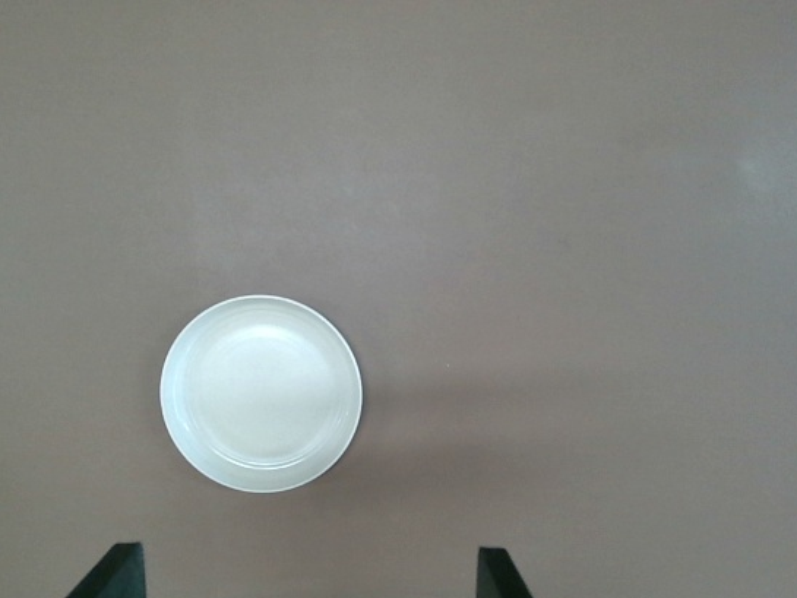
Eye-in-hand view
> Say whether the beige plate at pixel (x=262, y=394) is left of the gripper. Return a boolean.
True
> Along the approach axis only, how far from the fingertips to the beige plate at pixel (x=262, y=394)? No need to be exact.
I'd say 42cm.
